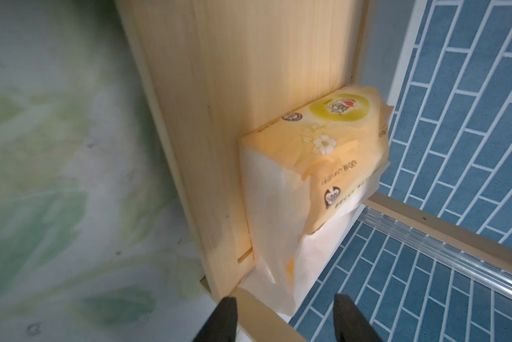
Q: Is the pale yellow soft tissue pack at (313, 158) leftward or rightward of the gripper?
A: Right.
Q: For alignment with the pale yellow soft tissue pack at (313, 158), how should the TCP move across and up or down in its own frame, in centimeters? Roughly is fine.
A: 1 cm to the right; 5 cm up.
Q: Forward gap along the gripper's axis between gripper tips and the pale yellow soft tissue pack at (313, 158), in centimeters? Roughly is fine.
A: Approximately 3 cm.
